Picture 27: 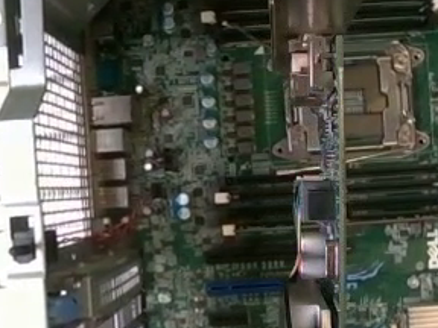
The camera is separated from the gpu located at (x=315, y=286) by 164 mm.
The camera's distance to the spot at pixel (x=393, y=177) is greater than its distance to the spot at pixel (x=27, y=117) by 127 mm.
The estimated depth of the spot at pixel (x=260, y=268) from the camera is 389 mm.
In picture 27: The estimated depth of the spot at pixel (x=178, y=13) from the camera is 402 mm.
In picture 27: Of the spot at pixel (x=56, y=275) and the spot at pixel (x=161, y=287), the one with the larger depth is the spot at pixel (x=161, y=287).
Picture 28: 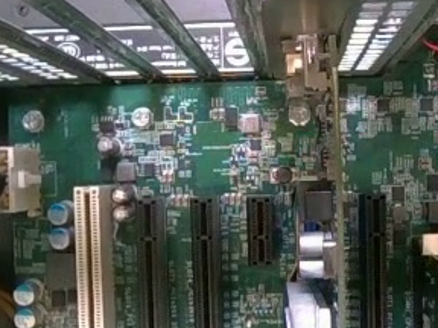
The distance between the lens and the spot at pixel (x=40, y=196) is 229 mm.
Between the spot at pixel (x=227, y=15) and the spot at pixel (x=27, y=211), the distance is 124 mm.
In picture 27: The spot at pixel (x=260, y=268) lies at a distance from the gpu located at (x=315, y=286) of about 228 mm.
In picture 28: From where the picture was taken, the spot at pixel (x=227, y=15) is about 143 mm away.
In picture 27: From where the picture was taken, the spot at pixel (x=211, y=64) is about 398 mm away.
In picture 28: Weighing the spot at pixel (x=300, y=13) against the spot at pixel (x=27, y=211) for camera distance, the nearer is the spot at pixel (x=300, y=13).
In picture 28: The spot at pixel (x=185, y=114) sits 223 mm from the camera.
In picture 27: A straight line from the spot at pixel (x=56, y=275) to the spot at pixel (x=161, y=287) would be 131 mm long.
